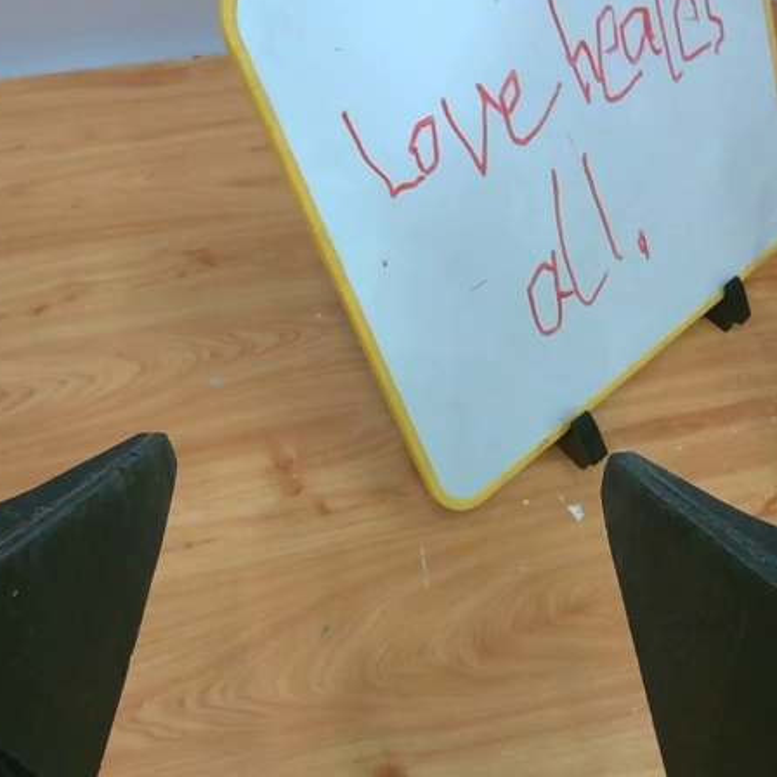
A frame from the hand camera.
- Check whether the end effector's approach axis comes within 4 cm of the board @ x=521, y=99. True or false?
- False
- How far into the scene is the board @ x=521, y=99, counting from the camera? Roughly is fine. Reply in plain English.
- Looks like 37 cm.
